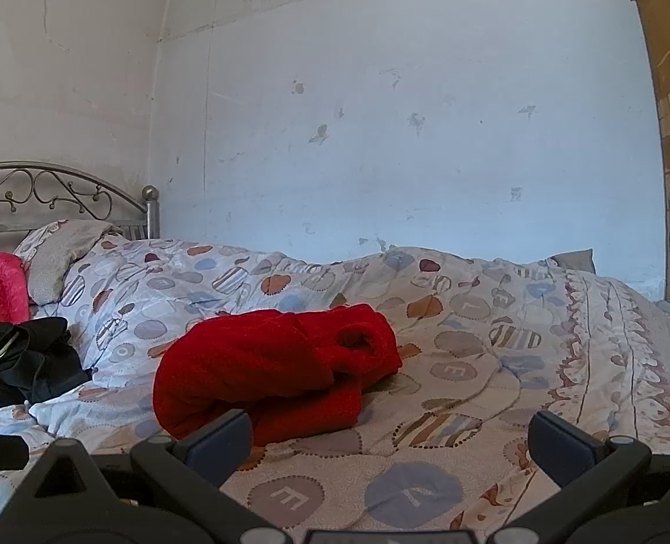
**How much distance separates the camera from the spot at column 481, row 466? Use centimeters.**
27.0 centimeters

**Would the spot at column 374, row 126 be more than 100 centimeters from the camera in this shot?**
yes

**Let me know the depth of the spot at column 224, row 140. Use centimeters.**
190.5 centimeters

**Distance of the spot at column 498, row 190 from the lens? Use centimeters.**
149.8 centimeters

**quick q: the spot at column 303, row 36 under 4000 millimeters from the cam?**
yes

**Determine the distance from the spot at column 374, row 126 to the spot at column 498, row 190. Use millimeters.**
548 millimeters

